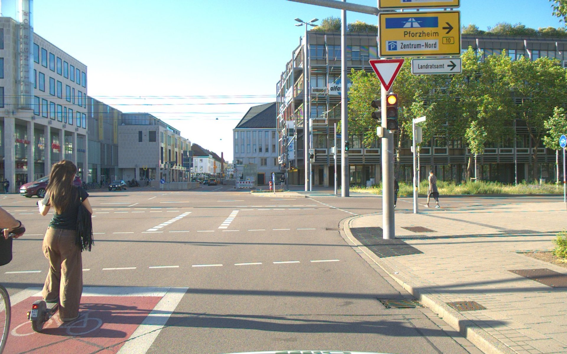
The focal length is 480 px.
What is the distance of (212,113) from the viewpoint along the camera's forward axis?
111 ft

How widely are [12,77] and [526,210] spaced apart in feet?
204

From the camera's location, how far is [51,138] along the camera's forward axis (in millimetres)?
71062

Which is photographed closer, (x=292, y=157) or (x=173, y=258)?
(x=173, y=258)

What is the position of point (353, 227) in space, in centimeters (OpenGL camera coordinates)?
(185, -146, -1364)

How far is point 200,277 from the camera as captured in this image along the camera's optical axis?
23.5 ft

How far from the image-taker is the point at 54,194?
16.1ft

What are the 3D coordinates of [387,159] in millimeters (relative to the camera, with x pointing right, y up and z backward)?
(14175, 2007, -67941)

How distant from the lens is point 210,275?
725 centimetres

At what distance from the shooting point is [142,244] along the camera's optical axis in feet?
33.5

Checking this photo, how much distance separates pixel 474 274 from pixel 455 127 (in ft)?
179

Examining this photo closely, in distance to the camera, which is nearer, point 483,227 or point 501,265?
point 501,265

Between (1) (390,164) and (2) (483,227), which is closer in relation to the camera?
(2) (483,227)

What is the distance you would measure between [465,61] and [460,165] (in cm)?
6559

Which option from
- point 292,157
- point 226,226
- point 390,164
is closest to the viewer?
point 226,226

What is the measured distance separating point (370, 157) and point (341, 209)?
1897 inches

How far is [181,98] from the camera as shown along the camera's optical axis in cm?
3377

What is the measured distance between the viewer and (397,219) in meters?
15.7

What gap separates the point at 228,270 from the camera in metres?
7.68

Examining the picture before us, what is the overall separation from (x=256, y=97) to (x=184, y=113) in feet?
17.0

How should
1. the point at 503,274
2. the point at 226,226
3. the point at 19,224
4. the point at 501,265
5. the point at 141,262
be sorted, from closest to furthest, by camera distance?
the point at 19,224
the point at 503,274
the point at 501,265
the point at 141,262
the point at 226,226

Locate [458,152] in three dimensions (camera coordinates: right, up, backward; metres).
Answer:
(24.86, 2.96, -69.47)

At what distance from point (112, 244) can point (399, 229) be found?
7.31m
